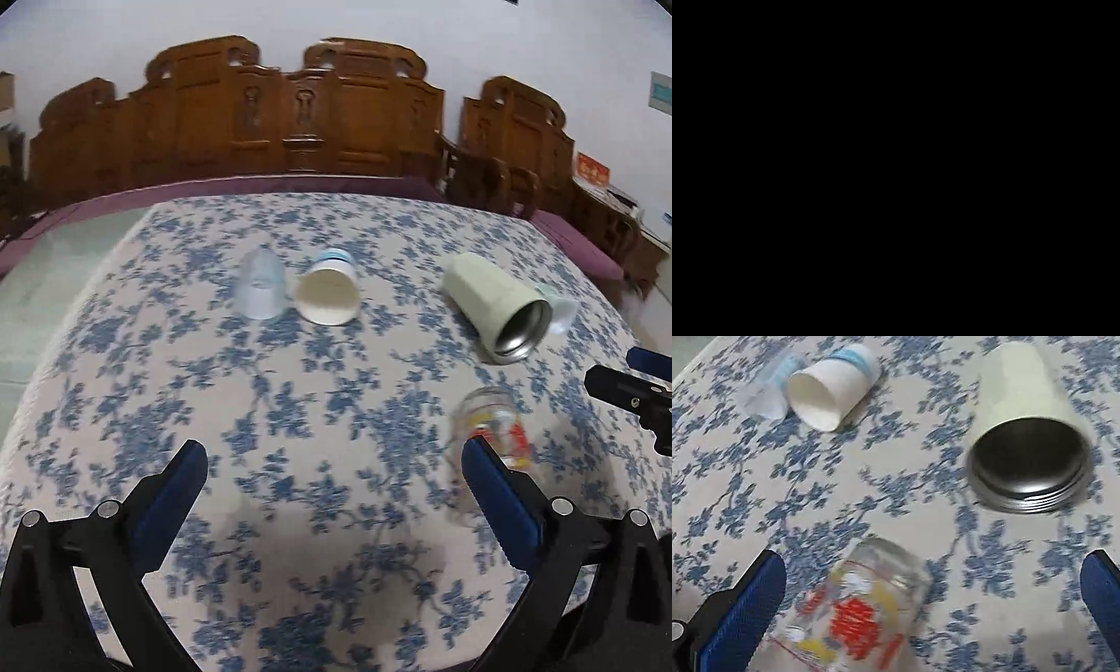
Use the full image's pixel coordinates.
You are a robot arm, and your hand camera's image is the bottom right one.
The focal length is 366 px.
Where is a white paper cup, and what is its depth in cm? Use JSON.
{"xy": [832, 395], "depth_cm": 32.8}
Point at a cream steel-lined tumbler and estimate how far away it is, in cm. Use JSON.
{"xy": [1025, 434], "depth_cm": 27.6}
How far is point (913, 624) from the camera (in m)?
0.223
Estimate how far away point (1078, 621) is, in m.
0.208
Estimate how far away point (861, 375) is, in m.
0.359
